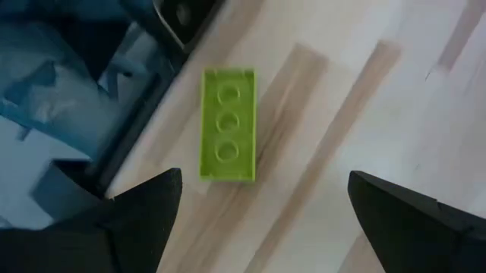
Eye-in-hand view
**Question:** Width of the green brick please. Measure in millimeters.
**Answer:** 31 mm

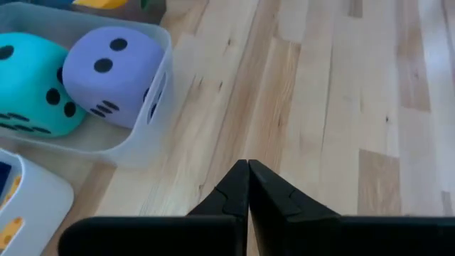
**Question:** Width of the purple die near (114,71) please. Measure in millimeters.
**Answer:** 81 mm

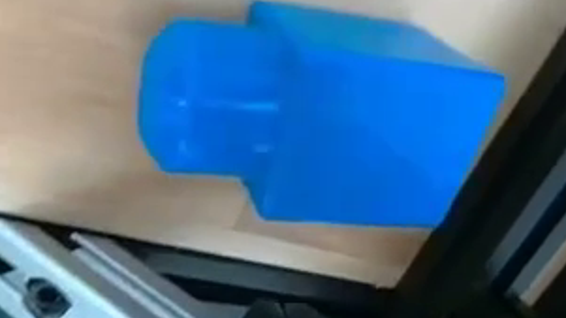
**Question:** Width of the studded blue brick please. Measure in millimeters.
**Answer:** 40 mm

